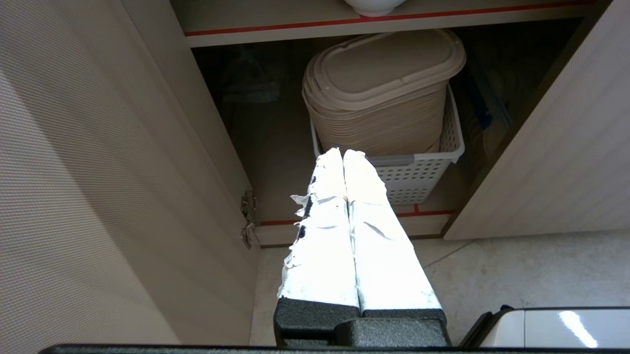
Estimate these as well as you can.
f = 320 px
Which sits closer to the camera, the spot at pixel (615, 145) or the spot at pixel (497, 130), in this frame?
the spot at pixel (615, 145)
Which sits closer to the camera, the spot at pixel (202, 21) or the spot at pixel (101, 219), in this frame?
the spot at pixel (101, 219)
Which sits closer to the camera, the spot at pixel (513, 92) or the spot at pixel (525, 159), in this frame?
the spot at pixel (525, 159)
Where along the depth axis is the spot at pixel (489, 327), counting from the camera? Write numbers in words.
forty-three centimetres
Work out how far the spot at pixel (525, 159) is from the spot at pixel (497, 130). Write numbers in words.
fourteen centimetres
